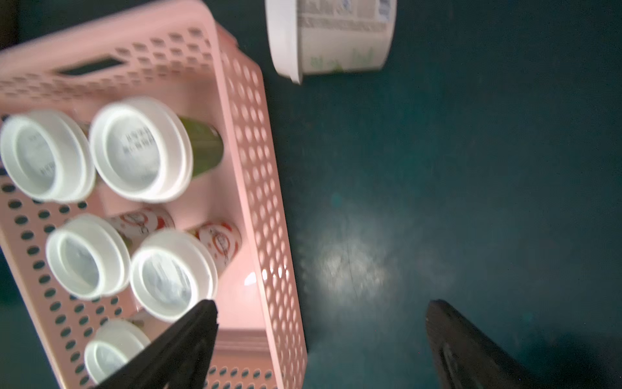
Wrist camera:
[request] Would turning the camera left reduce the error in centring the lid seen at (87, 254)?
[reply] yes
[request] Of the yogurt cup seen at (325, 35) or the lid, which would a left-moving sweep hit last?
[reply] the lid
